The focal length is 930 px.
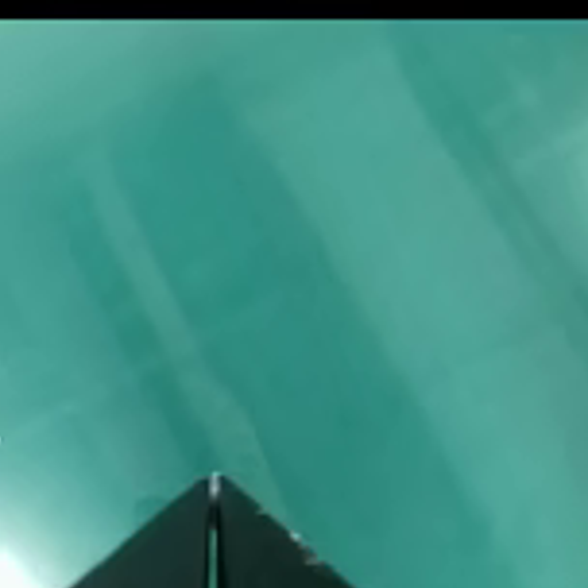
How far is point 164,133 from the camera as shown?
53.6 centimetres

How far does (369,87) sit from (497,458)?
0.225 m

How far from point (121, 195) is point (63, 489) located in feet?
0.547

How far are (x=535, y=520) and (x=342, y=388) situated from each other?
0.398 feet

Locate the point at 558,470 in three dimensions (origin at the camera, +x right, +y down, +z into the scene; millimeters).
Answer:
(140, 93, 497)

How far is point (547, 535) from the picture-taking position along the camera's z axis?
1.595ft

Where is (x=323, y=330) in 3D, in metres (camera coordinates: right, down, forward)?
(0.016, 0.020, 0.507)

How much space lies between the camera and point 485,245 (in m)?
0.531

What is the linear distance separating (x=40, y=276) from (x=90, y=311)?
0.035 m

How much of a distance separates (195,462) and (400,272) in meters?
0.154

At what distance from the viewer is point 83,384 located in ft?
1.596

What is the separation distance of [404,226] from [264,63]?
0.427ft

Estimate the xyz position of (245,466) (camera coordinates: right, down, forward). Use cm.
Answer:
(-2.5, 9.0, 48.0)

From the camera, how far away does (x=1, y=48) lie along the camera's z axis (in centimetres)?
54.4

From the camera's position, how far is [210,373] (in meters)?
0.494

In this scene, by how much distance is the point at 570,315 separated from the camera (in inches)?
20.60

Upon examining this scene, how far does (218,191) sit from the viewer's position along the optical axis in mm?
527

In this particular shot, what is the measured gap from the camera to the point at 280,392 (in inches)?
19.43
